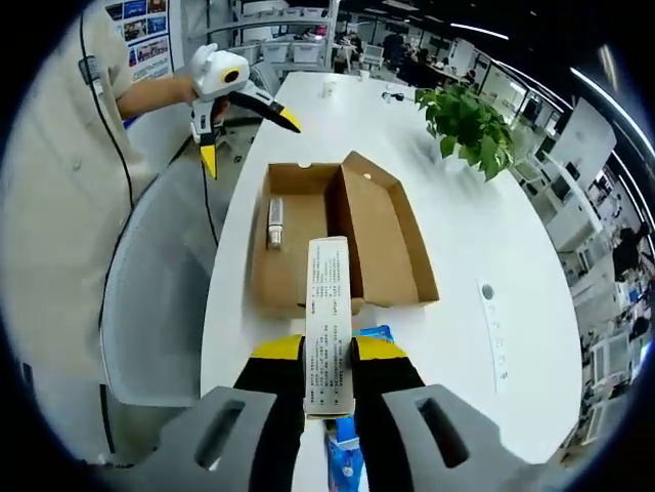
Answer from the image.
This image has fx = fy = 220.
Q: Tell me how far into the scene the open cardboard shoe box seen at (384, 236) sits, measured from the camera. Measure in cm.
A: around 39.2 cm
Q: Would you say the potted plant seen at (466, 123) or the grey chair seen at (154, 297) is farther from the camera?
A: the potted plant
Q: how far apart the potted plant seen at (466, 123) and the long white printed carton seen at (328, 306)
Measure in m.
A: around 0.617 m
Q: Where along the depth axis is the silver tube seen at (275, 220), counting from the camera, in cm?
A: around 40.8 cm
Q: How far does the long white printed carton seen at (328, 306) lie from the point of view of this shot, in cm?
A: around 12.5 cm
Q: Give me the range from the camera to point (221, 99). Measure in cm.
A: around 25.5 cm
